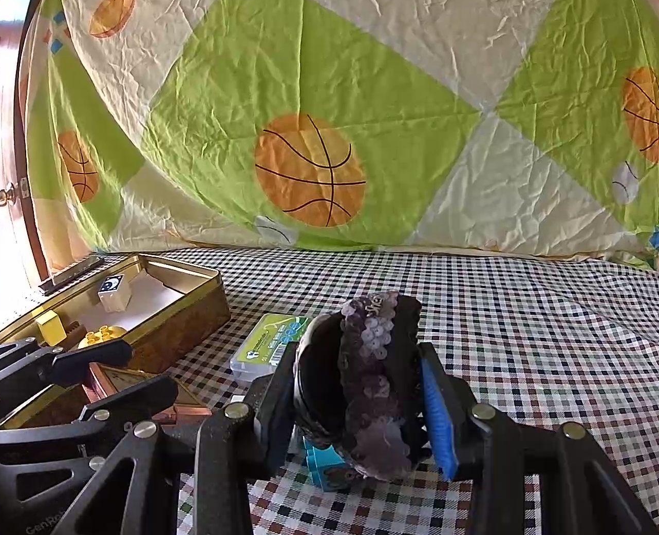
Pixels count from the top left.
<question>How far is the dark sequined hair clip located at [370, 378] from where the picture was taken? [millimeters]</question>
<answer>99 mm</answer>
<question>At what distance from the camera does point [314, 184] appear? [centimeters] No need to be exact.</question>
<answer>42 cm</answer>
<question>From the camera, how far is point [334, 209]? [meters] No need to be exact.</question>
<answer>0.43 m</answer>
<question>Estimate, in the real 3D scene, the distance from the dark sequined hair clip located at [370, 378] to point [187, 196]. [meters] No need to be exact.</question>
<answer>0.49 m</answer>
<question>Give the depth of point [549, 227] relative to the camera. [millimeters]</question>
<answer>369 mm</answer>
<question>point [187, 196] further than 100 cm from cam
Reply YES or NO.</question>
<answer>NO</answer>
